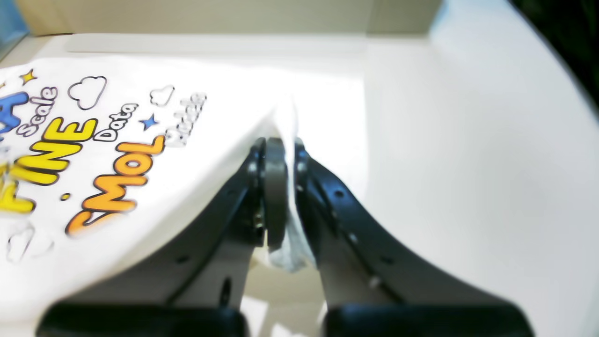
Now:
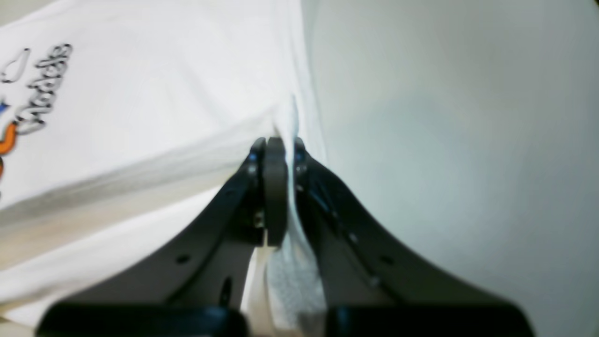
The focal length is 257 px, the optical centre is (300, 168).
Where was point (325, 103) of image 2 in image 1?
hidden
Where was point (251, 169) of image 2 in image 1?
on the gripper
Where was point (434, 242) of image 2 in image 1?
out of view
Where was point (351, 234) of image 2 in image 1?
on the gripper
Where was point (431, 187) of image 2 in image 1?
out of view
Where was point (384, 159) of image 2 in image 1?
out of view
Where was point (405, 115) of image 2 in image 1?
out of view
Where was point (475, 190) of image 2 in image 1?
out of view
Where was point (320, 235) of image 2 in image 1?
on the gripper
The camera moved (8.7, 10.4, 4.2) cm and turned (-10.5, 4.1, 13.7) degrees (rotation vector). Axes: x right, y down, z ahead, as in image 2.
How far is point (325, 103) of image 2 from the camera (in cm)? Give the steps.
Match in image 1: hidden, so can't triangulate
Estimated depth ≈ 20.2 cm
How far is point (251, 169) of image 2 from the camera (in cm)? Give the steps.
Match in image 1: it moves with the camera, so can't triangulate
Estimated depth ≈ 9.7 cm
